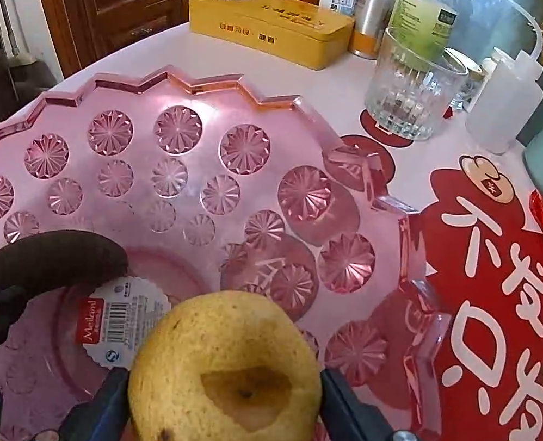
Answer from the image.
Query: For the surface at x=359, y=339 and the surface at x=137, y=264, whose distance to the camera is larger? Tell me briefly.
Result: It's the surface at x=137, y=264.
Query: From where this photo was taken, how far away is the surface at x=26, y=355? Report lengths in centimetres. Tell me briefly.
Result: 13.2 centimeters from the camera.
Query: Need depth of the surface at x=478, y=380 from the camera. Report lengths in centimetres. Tell me briefly.
Result: Somewhere near 17.3 centimeters.
Query: Tell me the distance from the viewpoint to the surface at x=71, y=120. Report lengths in centimetres. Tell me briefly.
Result: The depth is 17.4 centimeters.
Query: What is the Euclidean distance between the surface at x=478, y=380 and the surface at x=71, y=120? Report lengths in centimetres. Tell me briefly.
Result: Around 31.0 centimeters, point to point.
